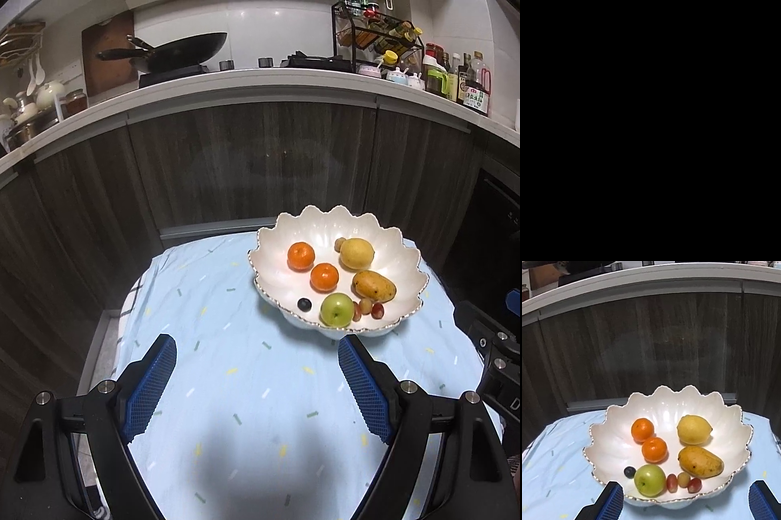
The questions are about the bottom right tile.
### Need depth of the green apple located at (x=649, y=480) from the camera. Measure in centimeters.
~29.0 centimeters

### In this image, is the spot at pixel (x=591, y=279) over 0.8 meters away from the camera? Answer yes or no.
no

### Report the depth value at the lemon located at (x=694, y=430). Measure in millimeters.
~365 millimeters

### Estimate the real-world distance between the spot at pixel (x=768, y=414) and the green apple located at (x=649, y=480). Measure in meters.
~0.533 meters

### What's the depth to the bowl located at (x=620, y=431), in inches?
~16.8 inches

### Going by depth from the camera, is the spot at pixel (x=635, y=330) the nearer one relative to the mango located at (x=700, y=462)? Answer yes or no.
no

